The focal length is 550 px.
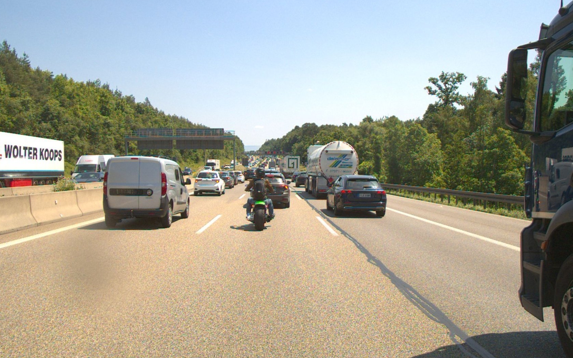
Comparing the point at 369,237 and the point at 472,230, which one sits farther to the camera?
the point at 472,230

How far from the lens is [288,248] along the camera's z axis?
36.9ft

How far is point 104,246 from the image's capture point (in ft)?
37.1

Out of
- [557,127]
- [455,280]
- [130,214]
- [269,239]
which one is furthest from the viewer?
[130,214]

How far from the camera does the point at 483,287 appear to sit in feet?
24.7

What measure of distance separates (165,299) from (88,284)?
150 centimetres

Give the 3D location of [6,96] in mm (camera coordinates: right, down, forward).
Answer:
(-38338, -10828, 75217)

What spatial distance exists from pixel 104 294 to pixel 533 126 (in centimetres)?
518

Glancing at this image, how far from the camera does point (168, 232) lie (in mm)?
14118

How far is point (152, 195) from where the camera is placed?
47.0 ft

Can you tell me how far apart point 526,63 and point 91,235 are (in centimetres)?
1104

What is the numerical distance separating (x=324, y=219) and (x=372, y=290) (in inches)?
445

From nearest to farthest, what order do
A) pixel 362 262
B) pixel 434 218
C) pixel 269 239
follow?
pixel 362 262 → pixel 269 239 → pixel 434 218

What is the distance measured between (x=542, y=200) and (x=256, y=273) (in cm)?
459

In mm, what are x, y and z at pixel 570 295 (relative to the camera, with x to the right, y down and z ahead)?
(2379, 935, 4603)

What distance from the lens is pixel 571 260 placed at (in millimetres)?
4562

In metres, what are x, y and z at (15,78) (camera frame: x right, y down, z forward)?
(-39.51, -13.91, 80.05)

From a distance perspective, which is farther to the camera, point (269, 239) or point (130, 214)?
point (130, 214)

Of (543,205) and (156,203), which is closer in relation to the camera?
(543,205)

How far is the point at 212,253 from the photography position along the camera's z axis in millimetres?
10490

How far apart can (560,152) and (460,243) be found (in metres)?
7.99

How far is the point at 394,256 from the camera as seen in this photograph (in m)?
10.3

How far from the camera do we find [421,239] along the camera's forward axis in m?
13.0
